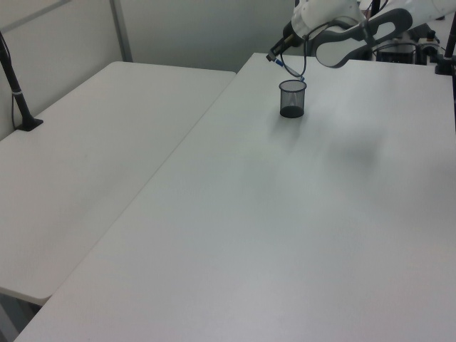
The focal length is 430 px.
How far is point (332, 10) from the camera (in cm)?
111.6
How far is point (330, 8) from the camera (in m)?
1.114
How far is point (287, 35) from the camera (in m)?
1.264
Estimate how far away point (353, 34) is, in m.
1.053
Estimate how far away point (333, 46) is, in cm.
109.5
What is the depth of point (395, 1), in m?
0.987
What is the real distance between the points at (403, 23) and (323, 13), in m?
0.222
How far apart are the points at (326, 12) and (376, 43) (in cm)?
16.7
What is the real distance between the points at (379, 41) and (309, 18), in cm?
22.1
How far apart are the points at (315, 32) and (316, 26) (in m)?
0.025
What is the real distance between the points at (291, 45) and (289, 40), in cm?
1.6
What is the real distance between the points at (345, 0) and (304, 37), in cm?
16.8
